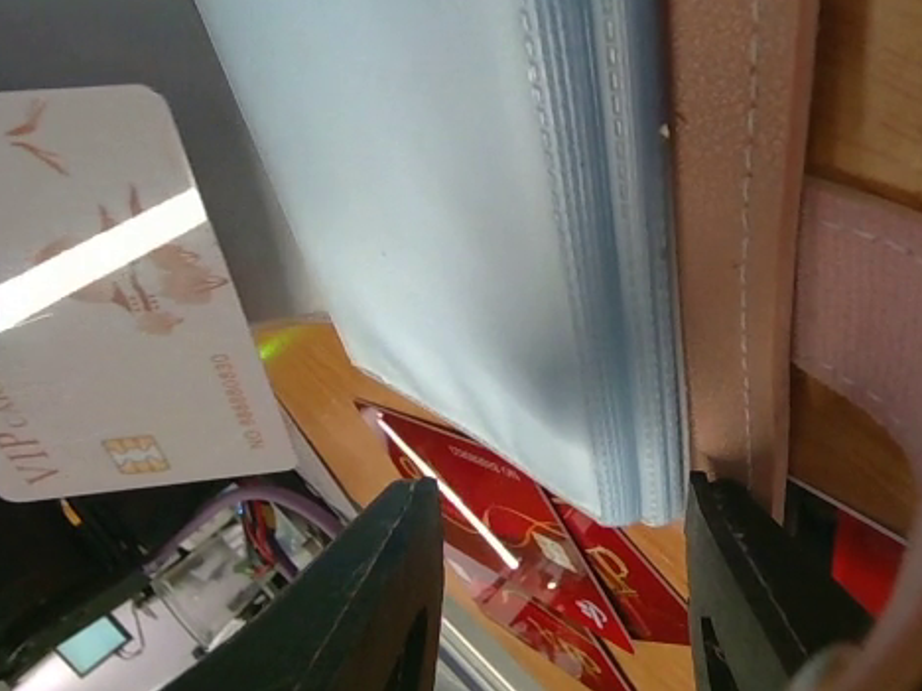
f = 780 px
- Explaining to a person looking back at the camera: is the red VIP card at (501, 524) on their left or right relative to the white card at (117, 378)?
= left
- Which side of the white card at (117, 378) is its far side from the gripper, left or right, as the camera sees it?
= left
